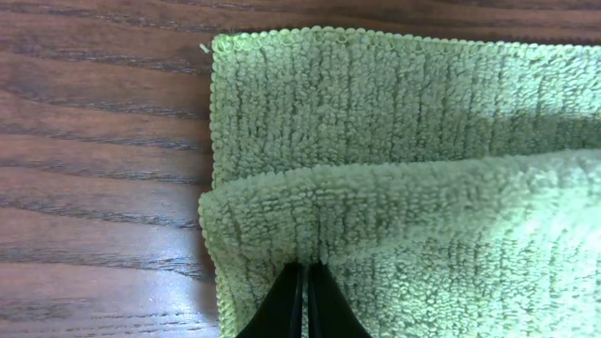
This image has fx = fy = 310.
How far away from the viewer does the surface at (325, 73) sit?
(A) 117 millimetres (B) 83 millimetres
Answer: (B) 83 millimetres
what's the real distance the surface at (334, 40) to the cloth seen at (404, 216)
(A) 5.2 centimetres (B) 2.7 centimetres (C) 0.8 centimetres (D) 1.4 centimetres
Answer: (A) 5.2 centimetres
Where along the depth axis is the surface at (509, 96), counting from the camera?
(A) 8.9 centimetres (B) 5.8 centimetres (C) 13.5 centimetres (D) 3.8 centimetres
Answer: (A) 8.9 centimetres
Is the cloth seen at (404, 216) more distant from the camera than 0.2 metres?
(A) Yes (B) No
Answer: (B) No
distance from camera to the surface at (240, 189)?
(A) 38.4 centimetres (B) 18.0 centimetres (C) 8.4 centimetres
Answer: (C) 8.4 centimetres
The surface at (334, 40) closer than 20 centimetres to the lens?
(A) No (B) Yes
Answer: (B) Yes
